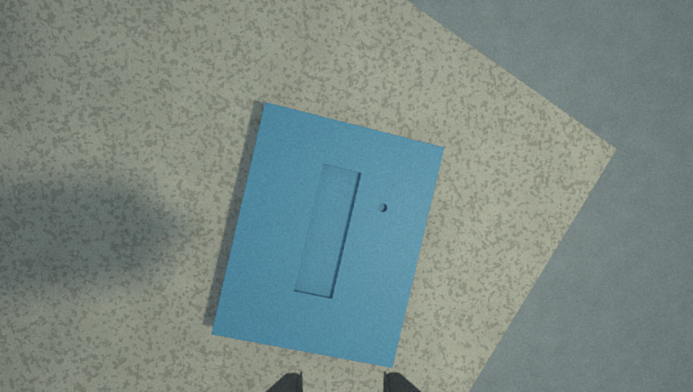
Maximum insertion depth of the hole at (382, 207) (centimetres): 0.5 centimeters
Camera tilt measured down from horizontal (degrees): 84°
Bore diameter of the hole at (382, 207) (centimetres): 0.8 centimeters
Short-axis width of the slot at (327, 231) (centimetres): 3.5 centimeters
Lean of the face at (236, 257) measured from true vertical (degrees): 90°
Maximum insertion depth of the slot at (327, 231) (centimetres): 0.5 centimeters
